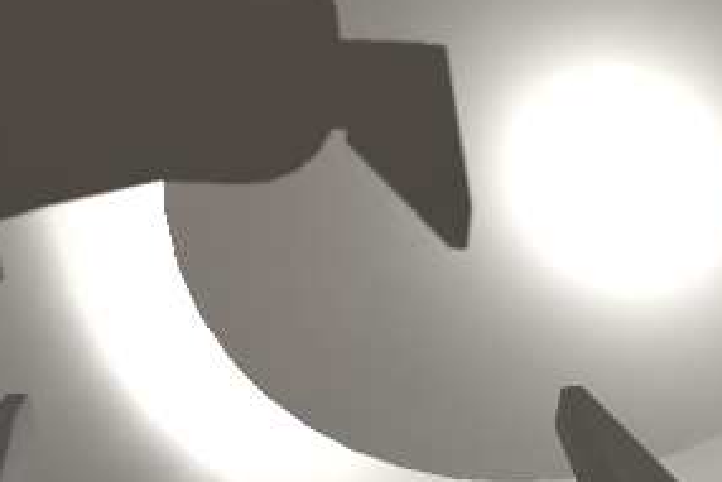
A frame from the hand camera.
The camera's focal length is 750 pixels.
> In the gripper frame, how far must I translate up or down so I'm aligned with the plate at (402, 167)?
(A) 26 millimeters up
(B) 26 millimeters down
A
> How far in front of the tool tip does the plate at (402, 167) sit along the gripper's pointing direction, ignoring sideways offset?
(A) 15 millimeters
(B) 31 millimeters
B
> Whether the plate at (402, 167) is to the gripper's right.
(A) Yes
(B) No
A
